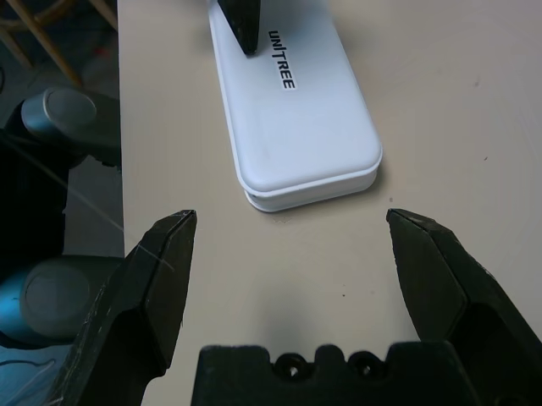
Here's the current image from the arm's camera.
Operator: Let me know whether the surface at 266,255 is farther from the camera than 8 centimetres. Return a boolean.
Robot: true
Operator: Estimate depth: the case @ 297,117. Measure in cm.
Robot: 20.0
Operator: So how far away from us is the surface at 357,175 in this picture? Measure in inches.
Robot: 7.6
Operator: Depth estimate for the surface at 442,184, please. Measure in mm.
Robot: 201
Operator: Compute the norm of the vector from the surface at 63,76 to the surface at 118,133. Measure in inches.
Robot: 42.6
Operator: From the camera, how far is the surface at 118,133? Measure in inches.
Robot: 17.6
